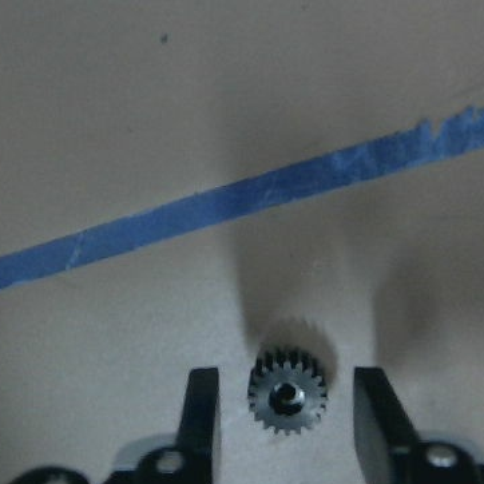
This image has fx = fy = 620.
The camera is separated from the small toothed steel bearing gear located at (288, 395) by eighteen centimetres.
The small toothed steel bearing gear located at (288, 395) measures two centimetres across.
